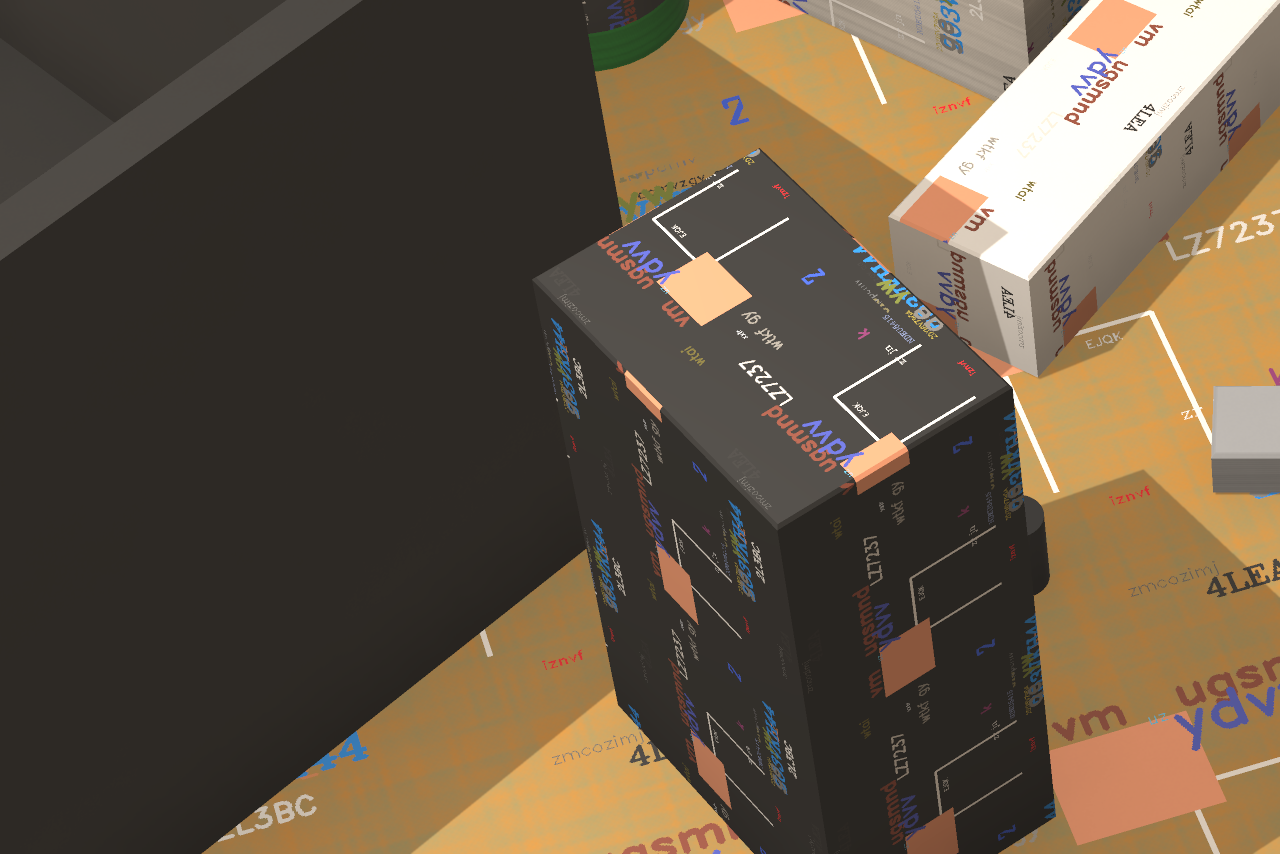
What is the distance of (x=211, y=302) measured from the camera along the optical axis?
1.161 m

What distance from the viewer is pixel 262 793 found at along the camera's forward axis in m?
1.274

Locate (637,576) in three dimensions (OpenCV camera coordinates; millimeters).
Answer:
(-1, 36, 1212)

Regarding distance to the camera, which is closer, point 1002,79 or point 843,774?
point 843,774

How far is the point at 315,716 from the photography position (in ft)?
4.176

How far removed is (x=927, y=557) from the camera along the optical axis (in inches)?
45.09

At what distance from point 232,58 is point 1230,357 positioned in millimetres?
323

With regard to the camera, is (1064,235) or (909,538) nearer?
(909,538)

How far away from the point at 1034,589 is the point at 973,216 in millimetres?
104

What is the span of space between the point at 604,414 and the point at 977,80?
0.897 feet

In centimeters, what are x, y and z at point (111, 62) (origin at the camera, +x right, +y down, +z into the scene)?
(-14.7, -10.2, 141.6)

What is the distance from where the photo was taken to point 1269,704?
1.259m

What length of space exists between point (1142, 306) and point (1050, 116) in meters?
0.056

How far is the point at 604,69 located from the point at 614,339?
0.298 m

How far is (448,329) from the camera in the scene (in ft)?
4.033

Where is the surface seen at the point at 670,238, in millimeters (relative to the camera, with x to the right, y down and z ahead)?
(7, -43, 1167)

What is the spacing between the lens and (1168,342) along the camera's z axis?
134.2cm

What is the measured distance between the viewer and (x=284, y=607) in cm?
124.0

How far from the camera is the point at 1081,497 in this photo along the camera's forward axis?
1.310m

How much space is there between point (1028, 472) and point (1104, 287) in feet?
0.204
